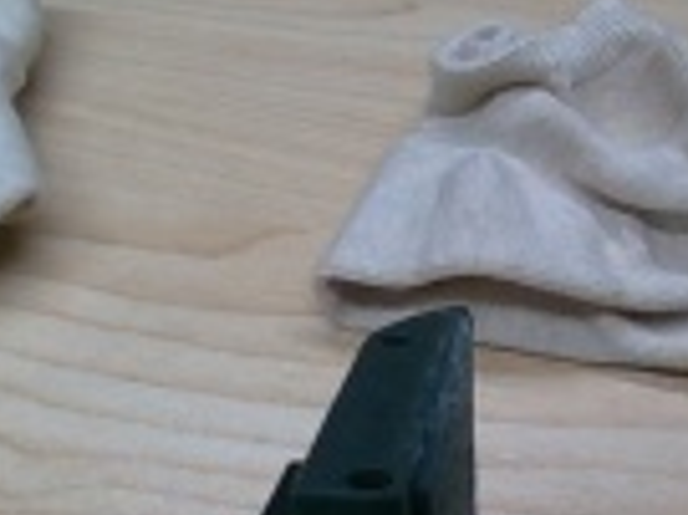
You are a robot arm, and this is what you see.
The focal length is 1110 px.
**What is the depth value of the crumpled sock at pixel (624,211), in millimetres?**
The depth is 193 millimetres.

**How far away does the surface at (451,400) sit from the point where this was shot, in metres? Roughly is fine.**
It's about 0.09 metres away.

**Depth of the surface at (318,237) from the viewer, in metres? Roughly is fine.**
I'd estimate 0.22 metres.

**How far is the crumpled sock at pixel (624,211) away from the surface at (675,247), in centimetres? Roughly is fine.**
About 1 centimetre, straight-line.

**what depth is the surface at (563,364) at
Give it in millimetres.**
Depth: 188 millimetres.

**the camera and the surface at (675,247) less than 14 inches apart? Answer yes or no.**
Yes.

